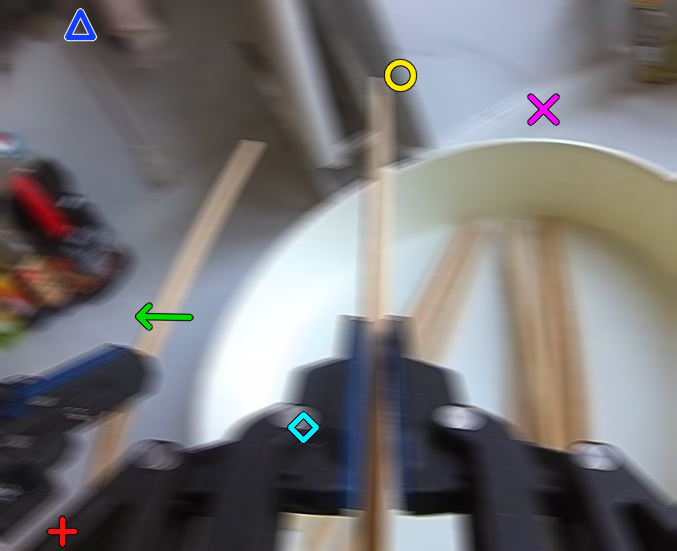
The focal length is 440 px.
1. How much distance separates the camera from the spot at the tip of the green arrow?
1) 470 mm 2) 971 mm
1
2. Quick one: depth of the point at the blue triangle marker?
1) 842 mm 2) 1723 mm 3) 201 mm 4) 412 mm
4
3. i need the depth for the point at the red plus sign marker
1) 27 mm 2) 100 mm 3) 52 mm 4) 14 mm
3
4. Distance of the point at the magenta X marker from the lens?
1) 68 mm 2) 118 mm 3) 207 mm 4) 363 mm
4
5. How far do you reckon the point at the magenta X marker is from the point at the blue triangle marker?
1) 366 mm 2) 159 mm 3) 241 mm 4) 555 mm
4
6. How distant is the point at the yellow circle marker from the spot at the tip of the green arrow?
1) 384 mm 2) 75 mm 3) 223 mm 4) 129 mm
1
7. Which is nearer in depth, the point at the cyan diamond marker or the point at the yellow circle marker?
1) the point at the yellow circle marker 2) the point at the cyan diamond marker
2
